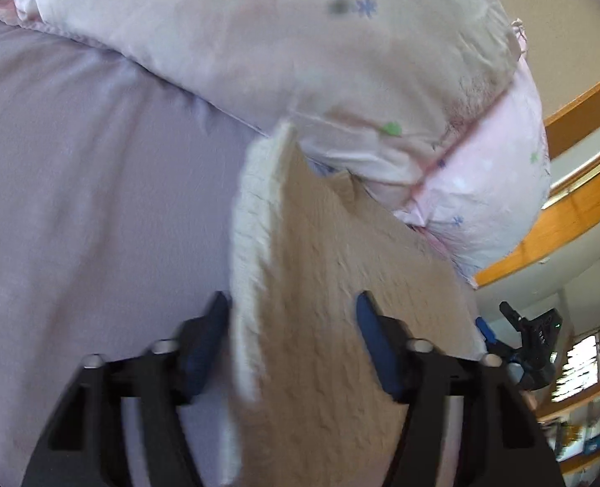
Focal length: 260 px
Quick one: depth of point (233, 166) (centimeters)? approx. 16.8 cm
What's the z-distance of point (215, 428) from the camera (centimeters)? approx. 9.3 cm
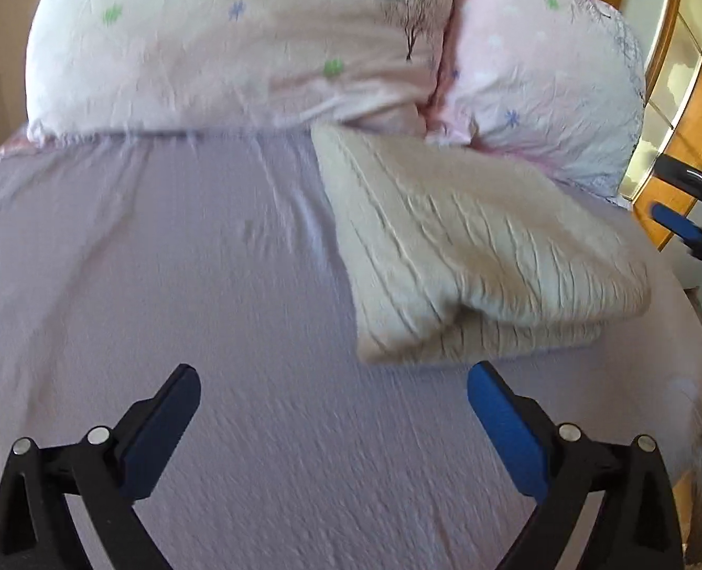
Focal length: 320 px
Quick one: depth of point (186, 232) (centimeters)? approx. 20.0 cm
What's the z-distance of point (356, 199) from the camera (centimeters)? approx. 17.6 cm
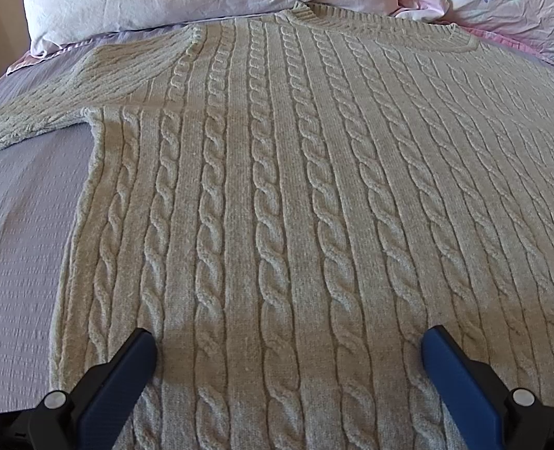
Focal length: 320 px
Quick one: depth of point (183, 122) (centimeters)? approx. 18.6 cm
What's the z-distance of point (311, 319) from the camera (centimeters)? approx. 11.7 cm
